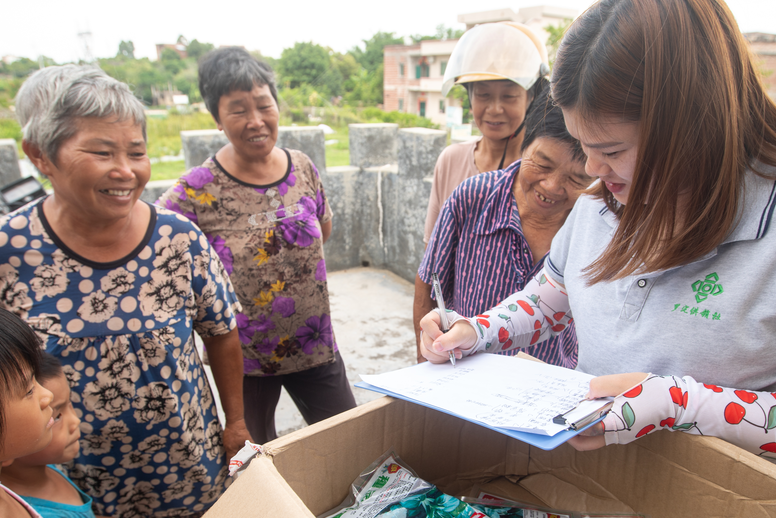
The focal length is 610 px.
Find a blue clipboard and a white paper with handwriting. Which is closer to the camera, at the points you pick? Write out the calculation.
Blue clipboard: pixel (514, 434), depth: about 59.6 cm
White paper with handwriting: pixel (492, 391), depth: about 72.7 cm
Compare the depths: 59.6 < 72.7
Answer: blue clipboard
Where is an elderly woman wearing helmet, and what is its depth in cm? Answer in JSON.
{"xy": [492, 110], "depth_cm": 160.9}
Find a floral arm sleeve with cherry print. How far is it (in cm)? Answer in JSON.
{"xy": [765, 421], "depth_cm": 62.9}
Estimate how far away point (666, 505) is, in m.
0.689
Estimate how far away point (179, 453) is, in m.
1.145
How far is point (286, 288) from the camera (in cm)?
157.9
